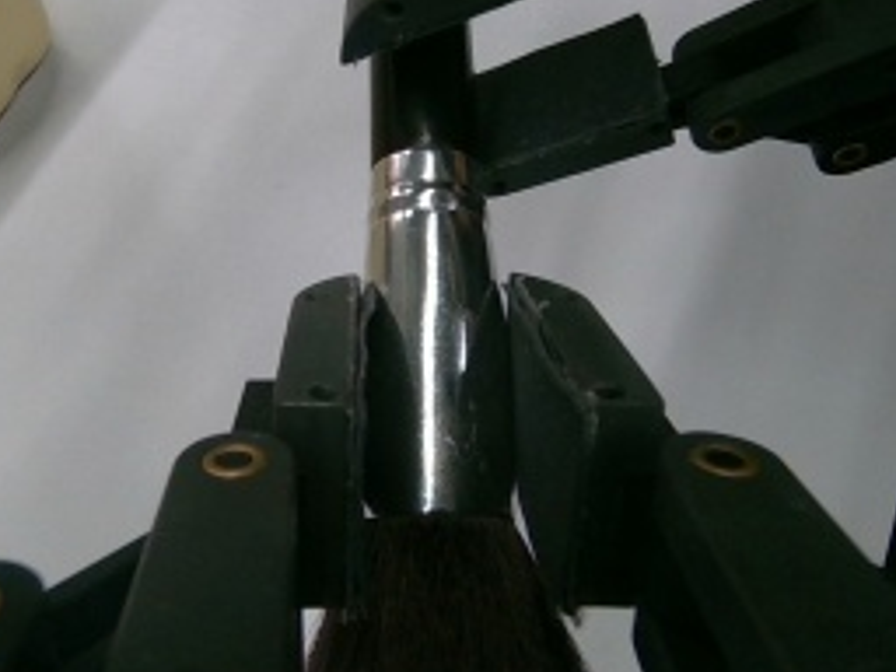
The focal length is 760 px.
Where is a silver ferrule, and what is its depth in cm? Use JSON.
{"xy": [435, 330], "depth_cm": 9.0}
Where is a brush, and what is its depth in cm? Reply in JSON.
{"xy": [446, 642], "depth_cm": 7.1}
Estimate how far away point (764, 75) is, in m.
0.11
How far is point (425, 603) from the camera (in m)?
0.07
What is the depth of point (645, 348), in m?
0.22
